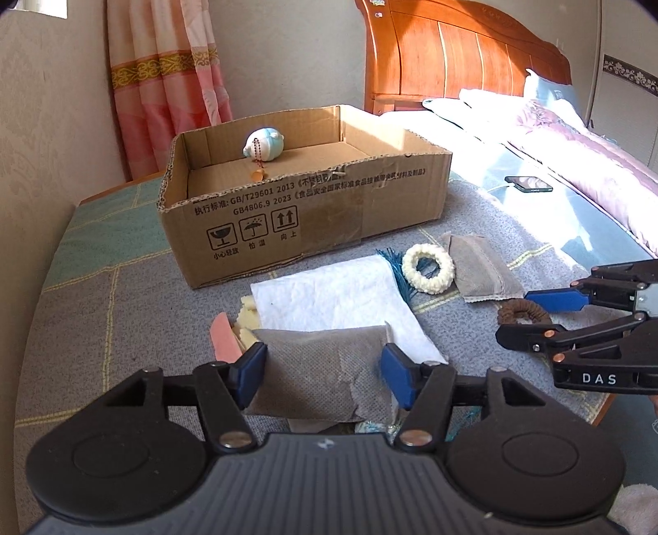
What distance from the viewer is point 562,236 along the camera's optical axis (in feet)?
1.677

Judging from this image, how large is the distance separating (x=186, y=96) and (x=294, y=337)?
2.604ft

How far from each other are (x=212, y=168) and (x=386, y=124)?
23.7 centimetres

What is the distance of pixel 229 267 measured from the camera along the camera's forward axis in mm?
231

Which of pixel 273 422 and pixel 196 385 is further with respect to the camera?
pixel 273 422

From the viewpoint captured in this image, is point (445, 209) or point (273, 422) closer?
point (273, 422)

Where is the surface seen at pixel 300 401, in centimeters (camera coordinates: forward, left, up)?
(12.5, 1.1, -5.5)

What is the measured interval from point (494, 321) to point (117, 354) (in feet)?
0.930

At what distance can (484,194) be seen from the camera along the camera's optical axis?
33.8 cm

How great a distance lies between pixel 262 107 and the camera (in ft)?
3.580

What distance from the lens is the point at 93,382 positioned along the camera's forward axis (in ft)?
0.541

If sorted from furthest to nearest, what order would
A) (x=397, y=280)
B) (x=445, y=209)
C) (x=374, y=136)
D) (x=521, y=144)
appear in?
(x=521, y=144), (x=374, y=136), (x=445, y=209), (x=397, y=280)

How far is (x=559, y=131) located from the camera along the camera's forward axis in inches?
30.56

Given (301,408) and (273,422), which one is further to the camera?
(273,422)

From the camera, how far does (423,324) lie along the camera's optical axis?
0.207 m

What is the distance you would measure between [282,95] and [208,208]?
1137mm

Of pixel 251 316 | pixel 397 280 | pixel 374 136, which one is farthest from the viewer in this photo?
pixel 374 136

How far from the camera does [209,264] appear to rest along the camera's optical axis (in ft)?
0.722

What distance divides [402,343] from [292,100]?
1235 millimetres

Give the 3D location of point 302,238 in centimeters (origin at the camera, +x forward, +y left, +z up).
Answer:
(24.2, 1.8, 2.9)

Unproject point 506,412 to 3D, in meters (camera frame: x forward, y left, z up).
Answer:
(0.060, -0.044, -0.033)

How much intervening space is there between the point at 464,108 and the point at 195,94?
3.067 feet

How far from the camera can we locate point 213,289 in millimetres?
233
